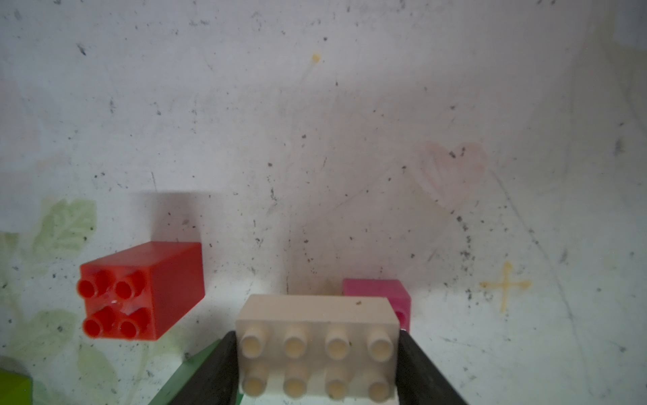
- Compute the distance along the gripper's forward axis from the finger tips to the small glossy pink brick. [inches]
- 1.1 inches.
- alignment move for the small glossy pink brick? [inches]
- Right by 0.8 inches and up by 0.1 inches.
